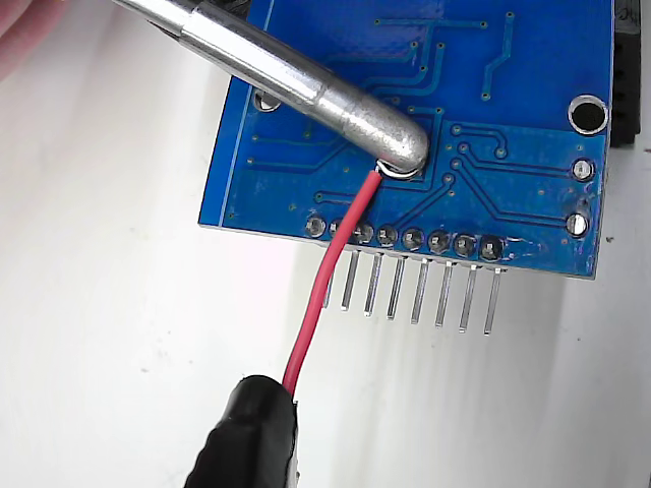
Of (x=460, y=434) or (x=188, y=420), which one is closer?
(x=460, y=434)

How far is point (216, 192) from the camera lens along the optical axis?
15.8cm

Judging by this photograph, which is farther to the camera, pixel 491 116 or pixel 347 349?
pixel 347 349

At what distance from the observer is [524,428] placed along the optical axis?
19.8 centimetres

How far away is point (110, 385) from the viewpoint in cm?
26.1

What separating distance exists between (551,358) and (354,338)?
0.210 feet

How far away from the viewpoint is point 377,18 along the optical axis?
0.152 metres

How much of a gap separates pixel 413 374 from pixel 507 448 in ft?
0.126

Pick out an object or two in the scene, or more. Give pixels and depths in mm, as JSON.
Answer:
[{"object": "circuit board", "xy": [509, 113], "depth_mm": 137}]

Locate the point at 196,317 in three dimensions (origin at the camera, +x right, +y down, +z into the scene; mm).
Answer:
(-54, 26, 249)

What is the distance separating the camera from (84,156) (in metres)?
0.289

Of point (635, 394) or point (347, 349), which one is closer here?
point (635, 394)

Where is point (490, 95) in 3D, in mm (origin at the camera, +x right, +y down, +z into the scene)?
(30, -31, 139)

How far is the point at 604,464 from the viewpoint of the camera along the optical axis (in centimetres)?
18.5

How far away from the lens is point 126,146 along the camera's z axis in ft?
0.915

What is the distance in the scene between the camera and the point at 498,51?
0.140 meters

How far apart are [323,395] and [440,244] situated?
0.105m
